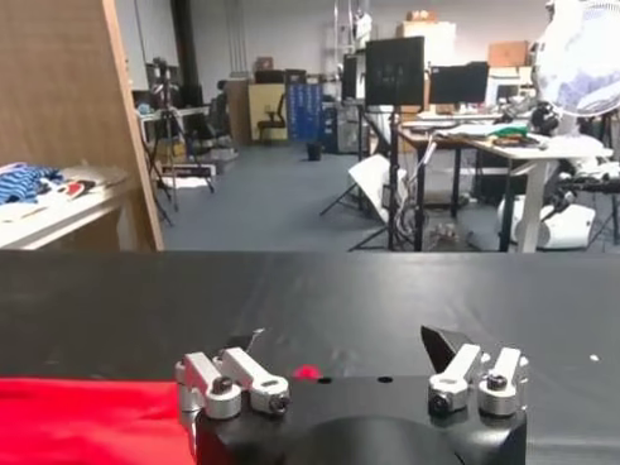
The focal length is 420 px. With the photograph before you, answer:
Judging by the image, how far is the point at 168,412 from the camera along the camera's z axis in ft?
1.06

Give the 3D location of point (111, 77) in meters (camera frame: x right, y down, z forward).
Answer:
(-0.649, -0.507, 1.396)

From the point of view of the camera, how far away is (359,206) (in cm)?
352.5

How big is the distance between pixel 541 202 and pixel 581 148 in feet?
0.83

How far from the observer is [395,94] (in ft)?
6.76

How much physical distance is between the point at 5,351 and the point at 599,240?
3.03 meters

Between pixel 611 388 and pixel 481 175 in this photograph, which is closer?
pixel 611 388

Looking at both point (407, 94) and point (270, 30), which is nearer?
point (407, 94)

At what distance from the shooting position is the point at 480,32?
6.08 meters

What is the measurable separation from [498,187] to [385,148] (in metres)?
1.04

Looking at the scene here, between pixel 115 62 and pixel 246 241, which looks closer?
pixel 115 62

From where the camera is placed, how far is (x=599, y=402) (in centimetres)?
32.0

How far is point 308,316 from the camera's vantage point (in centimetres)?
46.9

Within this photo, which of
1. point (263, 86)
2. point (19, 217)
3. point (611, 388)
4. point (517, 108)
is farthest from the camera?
point (263, 86)

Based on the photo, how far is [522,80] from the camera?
501.9cm

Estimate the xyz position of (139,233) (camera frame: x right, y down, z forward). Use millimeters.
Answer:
(-509, 2, 1269)

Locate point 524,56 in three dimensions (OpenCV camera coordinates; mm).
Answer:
(3065, -2511, 5830)

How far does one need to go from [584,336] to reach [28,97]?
1.62 metres

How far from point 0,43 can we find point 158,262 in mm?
1162

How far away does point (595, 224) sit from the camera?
9.048 feet

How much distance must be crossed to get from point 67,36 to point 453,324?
57.60 inches

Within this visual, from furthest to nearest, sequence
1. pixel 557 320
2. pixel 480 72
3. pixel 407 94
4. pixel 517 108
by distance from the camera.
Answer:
pixel 480 72 > pixel 517 108 > pixel 407 94 > pixel 557 320

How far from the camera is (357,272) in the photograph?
56.8 cm
